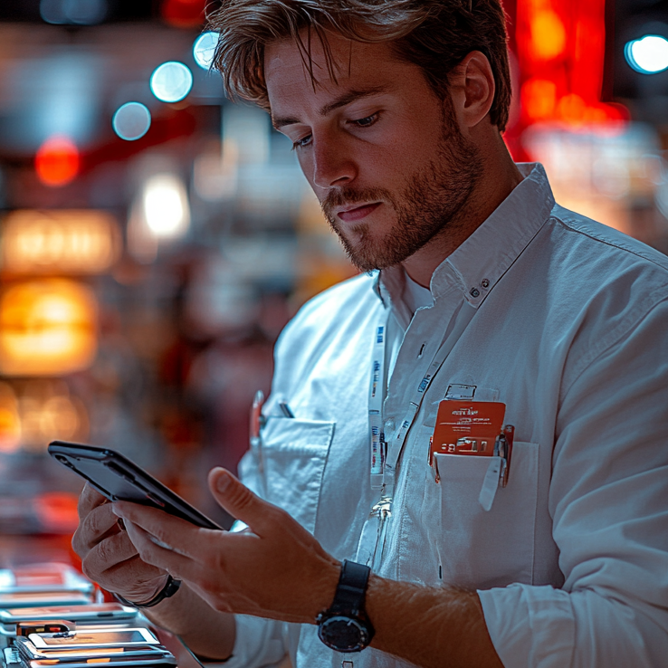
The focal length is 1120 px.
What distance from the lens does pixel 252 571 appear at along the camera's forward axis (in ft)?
4.02

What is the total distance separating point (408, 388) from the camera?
156cm

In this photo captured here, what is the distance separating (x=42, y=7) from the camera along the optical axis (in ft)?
19.1

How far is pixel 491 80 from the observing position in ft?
5.14

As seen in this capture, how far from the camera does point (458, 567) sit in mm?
1386

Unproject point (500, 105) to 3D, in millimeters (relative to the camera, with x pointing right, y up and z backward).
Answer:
(247, 340, -1662)

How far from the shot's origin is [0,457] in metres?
5.96

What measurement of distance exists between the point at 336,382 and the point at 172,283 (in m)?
7.42

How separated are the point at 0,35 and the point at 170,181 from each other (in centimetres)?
223

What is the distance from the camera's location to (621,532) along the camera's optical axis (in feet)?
3.98

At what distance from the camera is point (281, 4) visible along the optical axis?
1.50 meters

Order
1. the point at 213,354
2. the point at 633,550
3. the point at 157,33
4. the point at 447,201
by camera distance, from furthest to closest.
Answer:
1. the point at 213,354
2. the point at 157,33
3. the point at 447,201
4. the point at 633,550

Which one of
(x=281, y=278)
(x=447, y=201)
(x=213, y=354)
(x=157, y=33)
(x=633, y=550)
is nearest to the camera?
(x=633, y=550)

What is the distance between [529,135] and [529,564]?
3205 millimetres

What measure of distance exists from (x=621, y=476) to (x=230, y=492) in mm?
441

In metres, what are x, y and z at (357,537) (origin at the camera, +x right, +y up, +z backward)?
(0.03, -0.29, -1.58)

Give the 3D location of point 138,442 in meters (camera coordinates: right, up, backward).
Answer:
(-1.35, -0.75, -7.75)

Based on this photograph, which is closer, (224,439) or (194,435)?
(224,439)

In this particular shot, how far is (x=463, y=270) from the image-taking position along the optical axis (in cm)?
152

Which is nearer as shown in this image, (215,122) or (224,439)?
(224,439)

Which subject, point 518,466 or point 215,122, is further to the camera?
point 215,122

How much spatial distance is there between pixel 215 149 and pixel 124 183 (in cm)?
99

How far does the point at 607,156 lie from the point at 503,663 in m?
5.94
